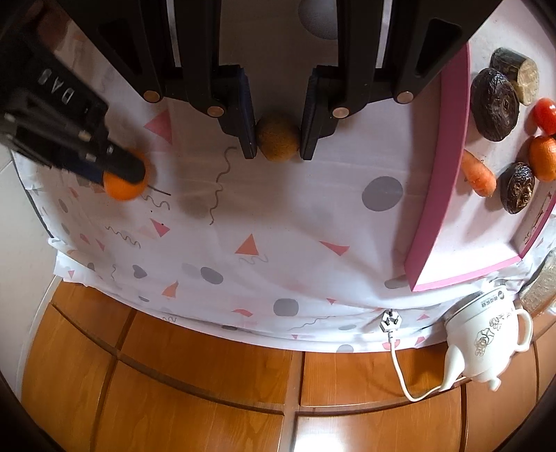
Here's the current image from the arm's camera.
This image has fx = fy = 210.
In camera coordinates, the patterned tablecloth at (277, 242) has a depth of 18.8cm.
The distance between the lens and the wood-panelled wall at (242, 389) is 27.8cm.
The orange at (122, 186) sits 12.3cm from the camera.
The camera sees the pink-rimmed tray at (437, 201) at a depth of 11.1cm.
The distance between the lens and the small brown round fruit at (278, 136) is 10.5cm.
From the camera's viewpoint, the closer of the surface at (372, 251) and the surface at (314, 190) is the surface at (314, 190).
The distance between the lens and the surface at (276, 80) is 10.1cm.
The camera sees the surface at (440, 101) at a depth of 8.6cm.
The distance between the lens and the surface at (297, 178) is 14.1cm.
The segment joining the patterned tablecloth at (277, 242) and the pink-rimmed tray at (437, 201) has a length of 13.4cm.
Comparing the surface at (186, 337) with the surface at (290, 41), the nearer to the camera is the surface at (290, 41).
